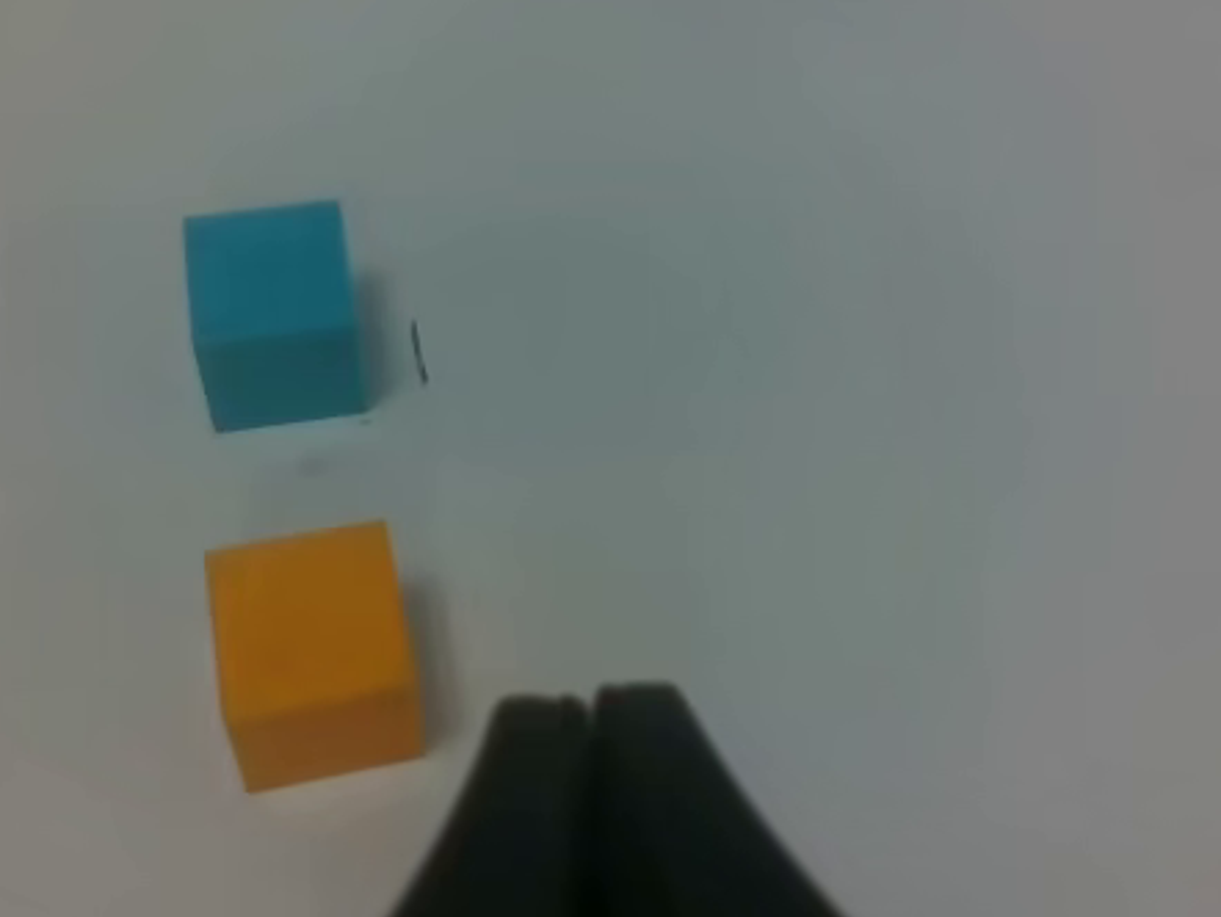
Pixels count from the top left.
The orange cube @ [321, 697] width? 40 mm
The blue cube @ [272, 288] width? 40 mm
Estimate the distance between the camera and the blue cube @ [272, 288]. 408 mm
